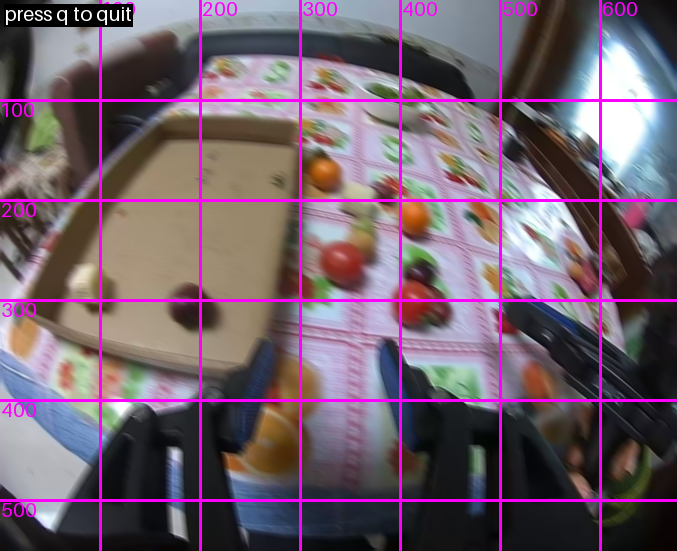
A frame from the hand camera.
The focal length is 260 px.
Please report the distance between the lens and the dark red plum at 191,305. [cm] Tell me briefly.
Depth: 15.0 centimetres.
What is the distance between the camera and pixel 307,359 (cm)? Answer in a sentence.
I'd estimate 16.9 centimetres.
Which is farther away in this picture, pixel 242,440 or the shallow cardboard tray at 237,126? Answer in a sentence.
The shallow cardboard tray at 237,126 is the more distant one.
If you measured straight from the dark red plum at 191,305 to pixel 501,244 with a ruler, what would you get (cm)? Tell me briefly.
approx 34.5 centimetres
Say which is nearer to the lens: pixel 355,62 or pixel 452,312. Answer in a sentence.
That would be pixel 452,312.
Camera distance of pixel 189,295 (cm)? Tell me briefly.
15.2 centimetres or so.
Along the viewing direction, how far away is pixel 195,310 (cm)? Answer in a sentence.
I'd estimate 15.1 centimetres.
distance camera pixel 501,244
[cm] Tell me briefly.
Somewhere near 28.2 centimetres.
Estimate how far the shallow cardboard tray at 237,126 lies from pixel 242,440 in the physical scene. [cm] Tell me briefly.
~34.2 centimetres
